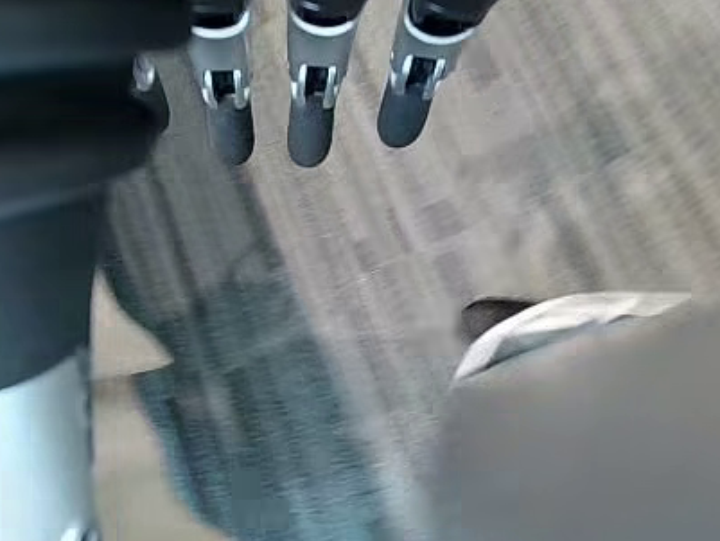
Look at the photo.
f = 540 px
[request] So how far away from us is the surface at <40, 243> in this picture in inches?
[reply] In this image, the depth of the surface at <40, 243> is roughly 2.2 inches.
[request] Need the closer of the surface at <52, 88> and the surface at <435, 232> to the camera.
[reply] Looking at the surface at <52, 88> and the surface at <435, 232>, what sits nearer the lens is the surface at <52, 88>.
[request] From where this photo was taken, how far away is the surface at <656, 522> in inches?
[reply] The surface at <656, 522> sits 5.4 inches from the camera.
